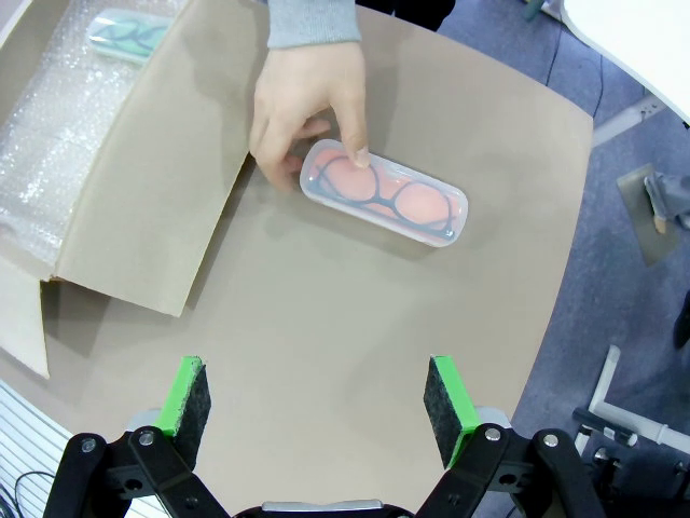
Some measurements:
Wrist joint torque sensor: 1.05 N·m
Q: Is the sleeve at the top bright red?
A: No, the sleeve is light grey-blue.
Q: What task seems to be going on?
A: Glasses cases seem to be being packed into or unpacked from a cardboard box lined with bubble wrap.
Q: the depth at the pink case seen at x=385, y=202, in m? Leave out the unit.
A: 0.360
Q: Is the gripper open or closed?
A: It's open.
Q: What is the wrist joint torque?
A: 1.05 N·m
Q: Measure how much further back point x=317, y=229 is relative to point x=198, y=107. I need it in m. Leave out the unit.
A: 0.061
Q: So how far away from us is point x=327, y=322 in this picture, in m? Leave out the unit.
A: 0.373
